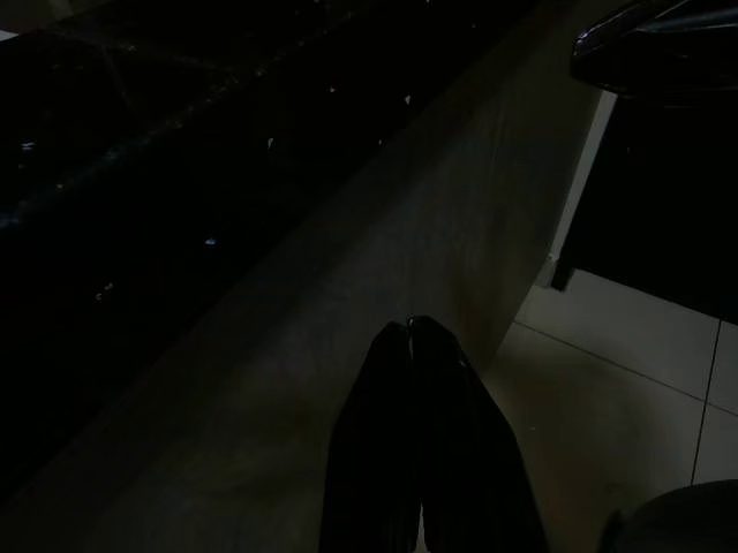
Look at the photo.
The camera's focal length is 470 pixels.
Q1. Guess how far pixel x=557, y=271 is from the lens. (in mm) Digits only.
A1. 1130

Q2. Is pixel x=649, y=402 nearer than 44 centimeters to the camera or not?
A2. No.

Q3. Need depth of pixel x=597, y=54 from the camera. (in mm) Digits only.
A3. 134

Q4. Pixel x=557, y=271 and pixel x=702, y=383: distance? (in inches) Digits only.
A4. 14.5

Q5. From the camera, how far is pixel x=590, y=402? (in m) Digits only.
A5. 0.903

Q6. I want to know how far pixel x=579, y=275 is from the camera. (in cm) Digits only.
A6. 114.7

